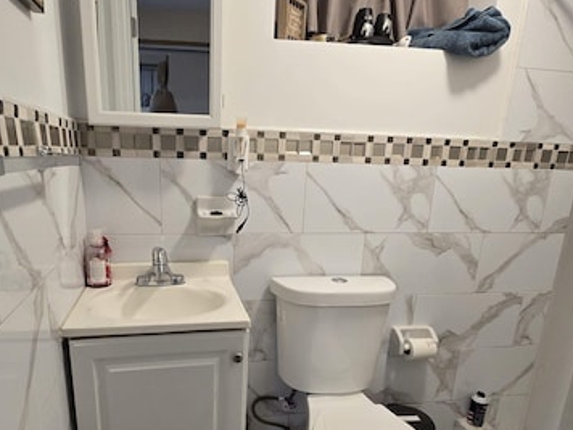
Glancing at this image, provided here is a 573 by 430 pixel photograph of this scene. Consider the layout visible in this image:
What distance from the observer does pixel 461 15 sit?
5.96ft

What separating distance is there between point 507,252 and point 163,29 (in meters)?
1.60

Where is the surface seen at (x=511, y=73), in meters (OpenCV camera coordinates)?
(0.83, -0.51, 1.76)

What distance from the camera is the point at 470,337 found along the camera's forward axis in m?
1.87

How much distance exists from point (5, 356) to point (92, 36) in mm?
1068

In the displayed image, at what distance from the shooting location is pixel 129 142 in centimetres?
145

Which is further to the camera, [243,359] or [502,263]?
[502,263]

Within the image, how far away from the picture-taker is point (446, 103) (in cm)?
172

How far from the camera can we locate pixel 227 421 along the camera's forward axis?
3.80 feet

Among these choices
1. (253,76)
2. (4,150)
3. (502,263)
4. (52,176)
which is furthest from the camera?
(502,263)

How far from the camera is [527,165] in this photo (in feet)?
5.98

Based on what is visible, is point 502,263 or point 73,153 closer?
point 73,153

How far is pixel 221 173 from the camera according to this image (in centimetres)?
153

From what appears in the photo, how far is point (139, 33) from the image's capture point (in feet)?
4.63

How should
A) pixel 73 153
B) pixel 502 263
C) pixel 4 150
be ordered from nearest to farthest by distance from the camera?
pixel 4 150
pixel 73 153
pixel 502 263

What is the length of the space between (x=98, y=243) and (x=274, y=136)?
734 mm

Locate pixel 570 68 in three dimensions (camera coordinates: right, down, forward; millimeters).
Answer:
(1079, -541, 1818)

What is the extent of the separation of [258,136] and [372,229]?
578mm

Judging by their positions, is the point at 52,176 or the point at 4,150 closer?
the point at 4,150

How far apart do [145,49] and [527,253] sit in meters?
1.72

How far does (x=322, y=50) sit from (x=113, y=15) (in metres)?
0.71

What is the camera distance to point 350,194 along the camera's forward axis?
5.44ft

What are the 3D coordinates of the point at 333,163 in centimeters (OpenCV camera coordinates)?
(17, -18, 163)
